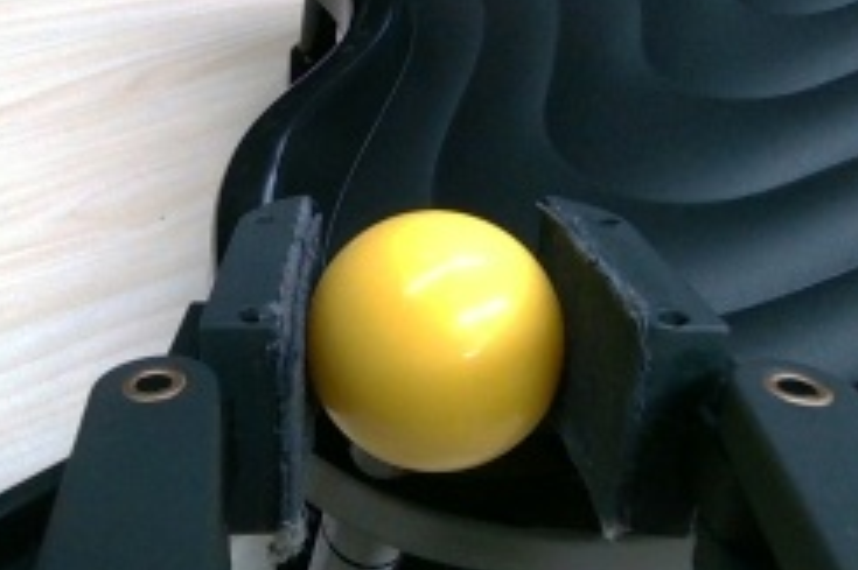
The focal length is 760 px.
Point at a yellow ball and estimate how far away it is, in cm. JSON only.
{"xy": [432, 337], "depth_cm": 8.3}
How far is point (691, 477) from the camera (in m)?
0.073
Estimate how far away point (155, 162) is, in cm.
30.2
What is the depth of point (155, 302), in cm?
25.3
